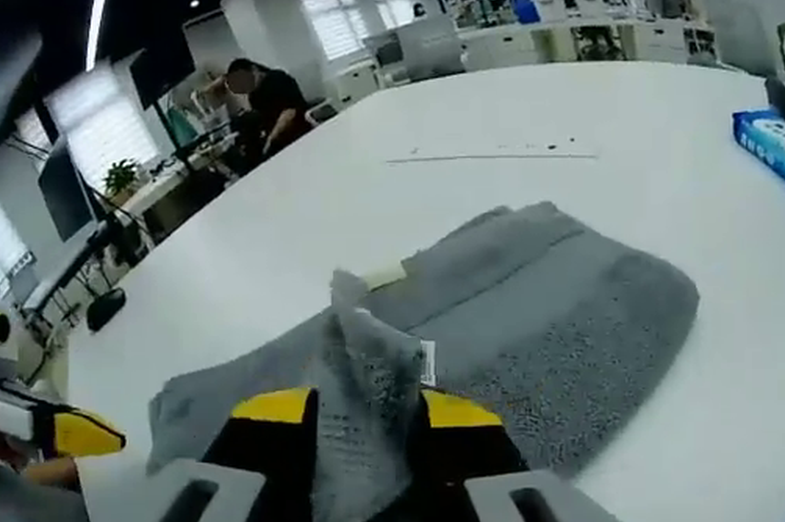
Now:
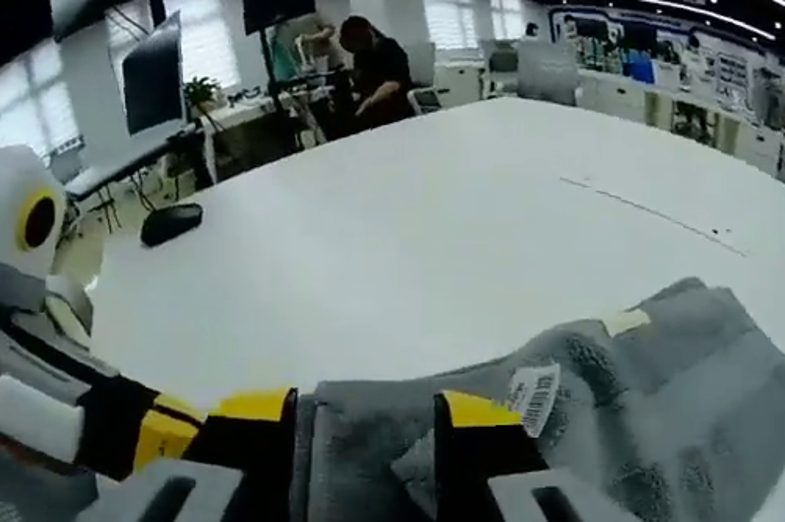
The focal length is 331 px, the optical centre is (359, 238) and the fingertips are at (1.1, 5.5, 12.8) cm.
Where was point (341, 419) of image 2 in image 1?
[175, 400]
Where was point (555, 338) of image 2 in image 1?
[323, 309]
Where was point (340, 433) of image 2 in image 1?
[173, 408]
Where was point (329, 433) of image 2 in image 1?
[167, 410]
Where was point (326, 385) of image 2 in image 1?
[171, 374]
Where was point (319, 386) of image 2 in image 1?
[168, 381]
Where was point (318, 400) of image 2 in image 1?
[164, 391]
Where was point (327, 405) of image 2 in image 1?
[169, 393]
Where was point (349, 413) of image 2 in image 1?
[180, 394]
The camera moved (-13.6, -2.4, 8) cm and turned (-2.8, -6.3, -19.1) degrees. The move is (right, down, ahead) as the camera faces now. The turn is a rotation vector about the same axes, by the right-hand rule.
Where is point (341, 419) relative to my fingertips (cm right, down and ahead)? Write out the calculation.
Match in image 1: (175, 400)
Lens distortion: too large to triangulate
Estimated depth: about 14.0 cm
Right of the camera: about -0.9 cm
Down from the camera: about 8.6 cm
Offset = (right, down, depth) - fingertips = (-0.9, 8.6, 14.0) - (1.1, 5.5, 12.8) = (-2.0, 3.1, 1.2) cm
Between the fingers? no
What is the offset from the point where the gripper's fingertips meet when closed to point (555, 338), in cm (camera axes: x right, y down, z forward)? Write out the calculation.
Match in image 1: (323, 309)
Lens distortion: too large to triangulate
Estimated depth: about 15.2 cm
Right of the camera: about 10.7 cm
Down from the camera: about 5.5 cm
Offset = (right, down, depth) - fingertips = (10.7, 5.5, 15.2) - (1.1, 5.5, 12.8) = (9.6, 0.0, 2.4) cm
Between the fingers? no
